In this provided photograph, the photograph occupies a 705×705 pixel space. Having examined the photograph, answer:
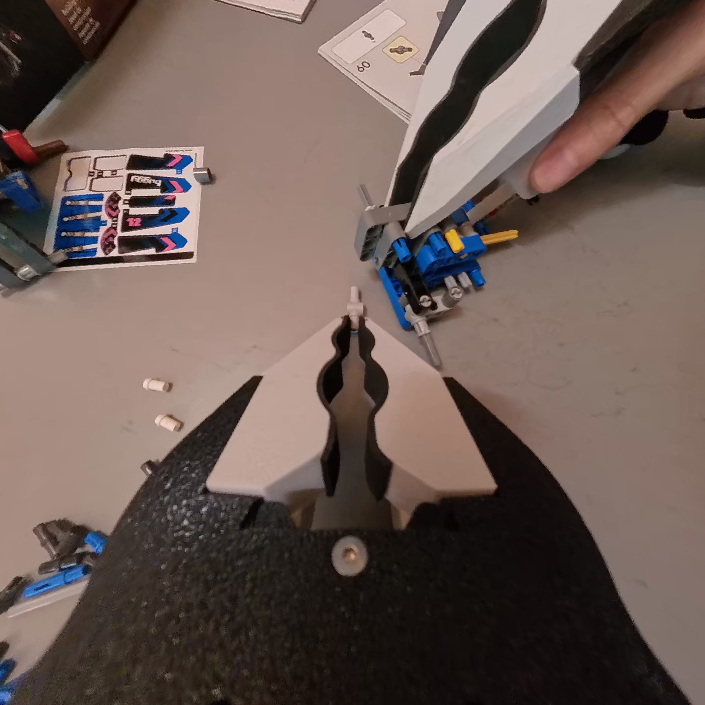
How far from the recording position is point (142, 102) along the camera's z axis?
189mm

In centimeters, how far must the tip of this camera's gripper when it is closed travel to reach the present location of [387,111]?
14.5

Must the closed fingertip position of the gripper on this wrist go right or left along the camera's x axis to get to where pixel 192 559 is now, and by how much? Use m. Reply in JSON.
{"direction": "left", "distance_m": 0.027}

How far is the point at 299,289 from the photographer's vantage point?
6.27 inches

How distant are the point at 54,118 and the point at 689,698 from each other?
43.2 centimetres

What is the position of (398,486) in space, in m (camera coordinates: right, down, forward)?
(0.011, 0.031, 0.069)

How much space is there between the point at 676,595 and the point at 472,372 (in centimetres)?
12.1

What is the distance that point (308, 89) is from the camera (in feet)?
0.630

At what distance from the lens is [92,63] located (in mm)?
197

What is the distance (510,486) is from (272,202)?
0.178 metres

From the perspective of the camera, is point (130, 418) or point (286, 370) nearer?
point (286, 370)

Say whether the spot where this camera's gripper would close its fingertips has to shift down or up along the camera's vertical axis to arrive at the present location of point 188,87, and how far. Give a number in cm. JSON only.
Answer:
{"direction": "up", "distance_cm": 15.8}

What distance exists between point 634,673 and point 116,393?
0.619 feet

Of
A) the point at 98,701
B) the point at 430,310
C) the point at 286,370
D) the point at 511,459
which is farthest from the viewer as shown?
the point at 430,310

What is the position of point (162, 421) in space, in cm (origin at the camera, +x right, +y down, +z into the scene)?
(-8.9, 3.2, 13.8)

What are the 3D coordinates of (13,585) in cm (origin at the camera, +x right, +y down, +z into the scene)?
(-13.9, 9.5, 12.1)

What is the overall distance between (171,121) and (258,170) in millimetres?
68

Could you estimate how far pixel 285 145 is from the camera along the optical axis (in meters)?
0.182

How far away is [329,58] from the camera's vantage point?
0.198 metres

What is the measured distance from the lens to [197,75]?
195mm

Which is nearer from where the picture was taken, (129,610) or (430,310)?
(129,610)

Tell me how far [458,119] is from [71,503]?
0.771 ft

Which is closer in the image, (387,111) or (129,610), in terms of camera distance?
(129,610)

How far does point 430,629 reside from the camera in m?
0.042

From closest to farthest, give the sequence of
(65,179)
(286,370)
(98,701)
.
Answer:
(98,701) → (286,370) → (65,179)

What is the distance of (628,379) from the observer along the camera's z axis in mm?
146

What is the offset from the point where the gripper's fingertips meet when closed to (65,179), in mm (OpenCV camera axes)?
(-170, -88, 23)
